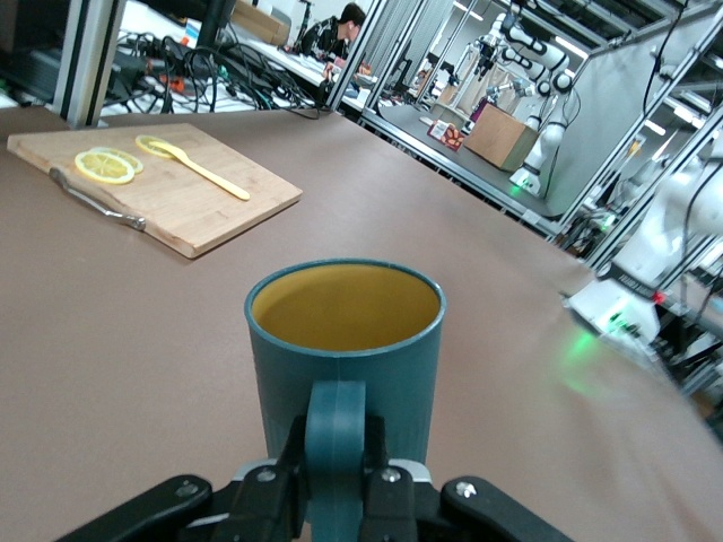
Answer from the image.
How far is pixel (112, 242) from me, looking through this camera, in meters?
Around 0.437 m.
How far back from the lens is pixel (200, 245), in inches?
Looks like 18.8 in.
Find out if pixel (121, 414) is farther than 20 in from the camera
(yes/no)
no
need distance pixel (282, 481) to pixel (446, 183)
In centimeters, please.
Around 165.1 cm, point to point.
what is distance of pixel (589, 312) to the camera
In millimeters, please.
That's 1028 mm.
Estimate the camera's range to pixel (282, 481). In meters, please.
0.115 m.
